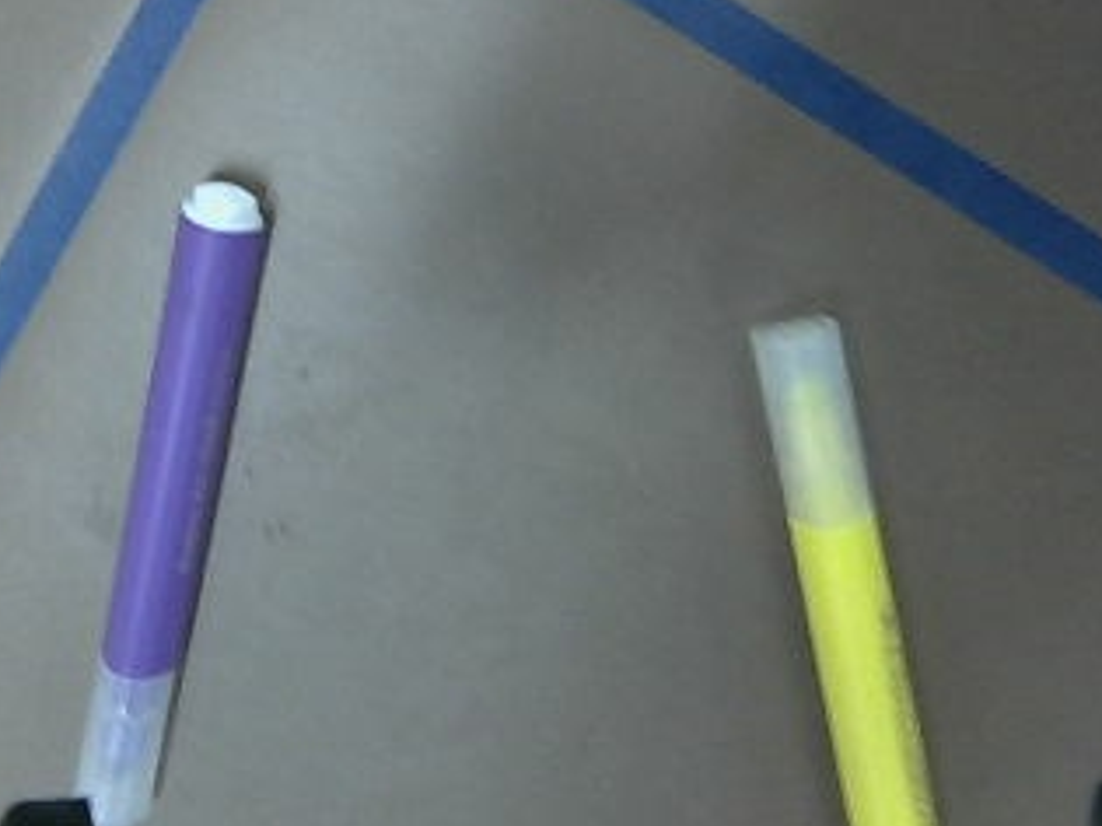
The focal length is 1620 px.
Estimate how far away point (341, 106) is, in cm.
30.1
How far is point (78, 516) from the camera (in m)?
0.33
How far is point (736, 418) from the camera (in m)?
0.30
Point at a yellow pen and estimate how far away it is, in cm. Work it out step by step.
Position in the image: (802, 351)
Edges: (815, 666), (901, 649)
Apparent span = √((901 - 815)² + (666 - 649)²) = 88 px
Actual span ≈ 1.6 cm
Distance from the camera = focal length × actual span / apparent span = 1620 × 1.6 / 88 = 29.5 cm
